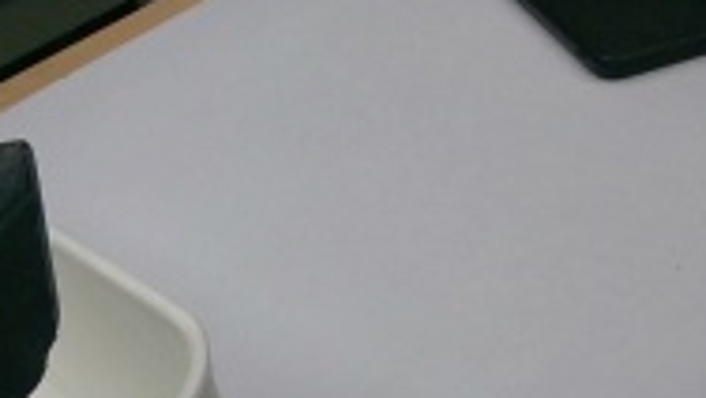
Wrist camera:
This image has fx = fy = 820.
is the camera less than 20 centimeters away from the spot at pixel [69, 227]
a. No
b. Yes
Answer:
a
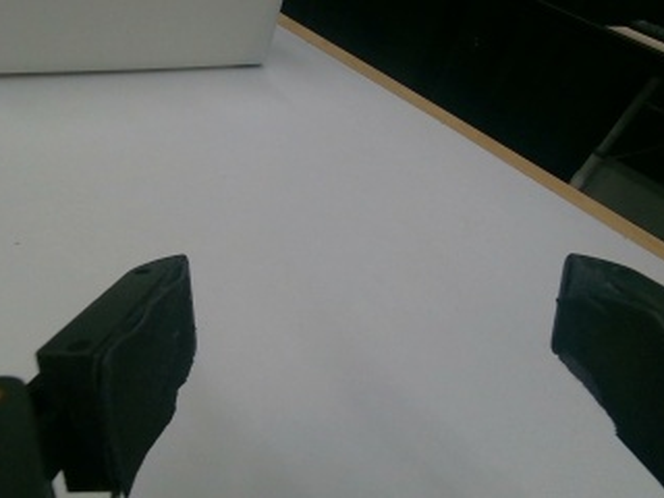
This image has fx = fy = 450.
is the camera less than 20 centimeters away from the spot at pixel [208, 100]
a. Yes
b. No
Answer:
b
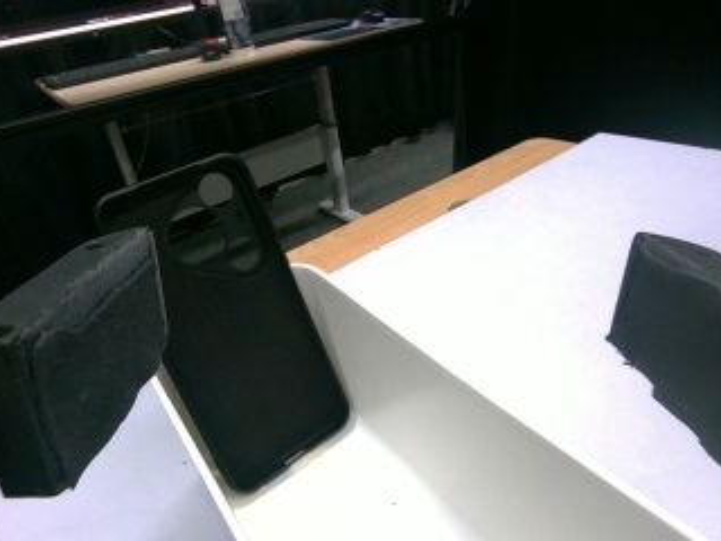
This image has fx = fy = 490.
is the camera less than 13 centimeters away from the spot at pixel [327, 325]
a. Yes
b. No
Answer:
b
